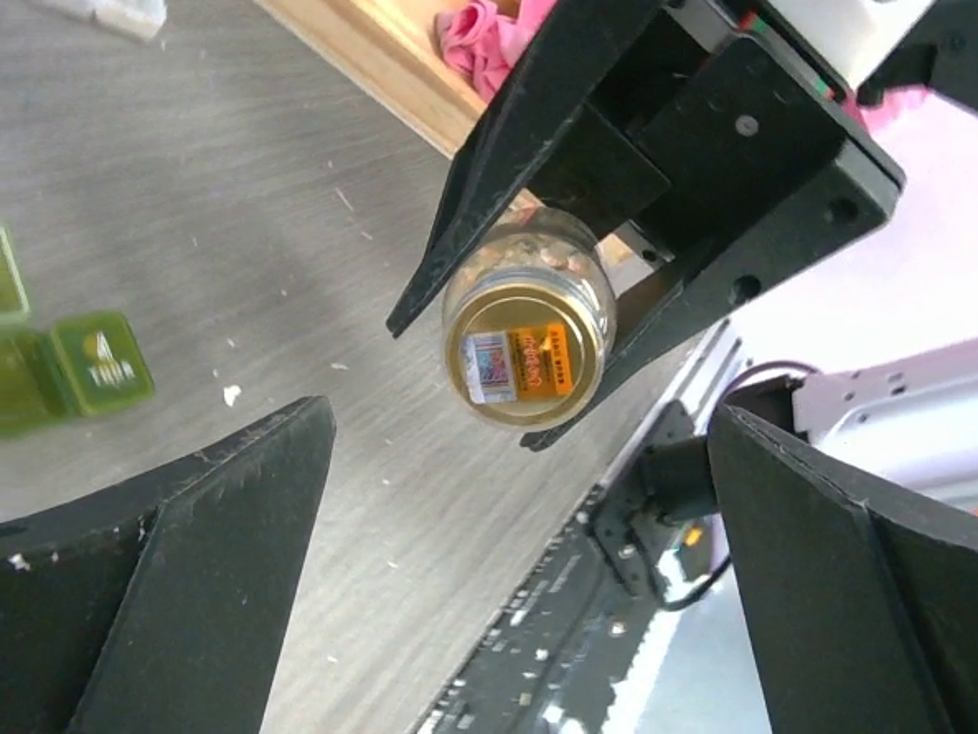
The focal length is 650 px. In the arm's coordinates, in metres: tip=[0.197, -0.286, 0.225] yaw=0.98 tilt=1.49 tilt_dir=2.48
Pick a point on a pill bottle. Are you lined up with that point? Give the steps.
Pill bottle: at (530, 304)
Going straight down, the gripper lands at: (485, 429)
Offset right in the picture ≈ -0.006 m (as if seen from straight overhead; perspective puts the point's pixel right of the landing spot)
Offset up in the picture ≈ 0.022 m
Picture right, in the arm's axes = (cos(yaw), sin(yaw)) = (cos(0.98), sin(0.98)) = (0.557, 0.830)
Picture up, in the arm's axes = (-sin(yaw), cos(yaw)) = (-0.830, 0.557)
Move = offset right × picture right + offset up × picture up = -0.006 × (0.557, 0.830) + 0.022 × (-0.830, 0.557) = (-0.022, 0.007) m
Goal = tip + move = (0.197, -0.286) + (-0.022, 0.007) = (0.175, -0.279) m
Length of the move = √((-0.022)² + 0.007²) = 0.023 m
Lined up (within 0.02 m)? 0.023 ≥ 0.02, so no
